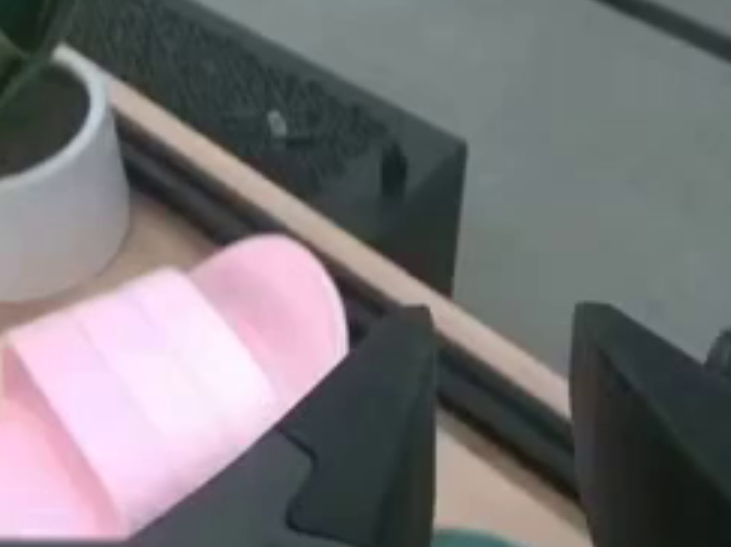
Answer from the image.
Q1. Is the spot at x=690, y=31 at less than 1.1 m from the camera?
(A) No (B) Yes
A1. A

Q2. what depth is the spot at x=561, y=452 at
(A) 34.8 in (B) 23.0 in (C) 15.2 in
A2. C

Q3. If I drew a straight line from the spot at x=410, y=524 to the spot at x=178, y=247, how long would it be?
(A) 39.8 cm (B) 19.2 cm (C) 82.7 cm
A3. A

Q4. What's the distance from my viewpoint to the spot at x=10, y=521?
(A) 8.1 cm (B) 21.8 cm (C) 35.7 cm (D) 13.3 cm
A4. C

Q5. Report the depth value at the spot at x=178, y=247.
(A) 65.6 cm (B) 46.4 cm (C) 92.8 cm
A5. B

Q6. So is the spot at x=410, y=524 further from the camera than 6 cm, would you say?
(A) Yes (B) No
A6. A

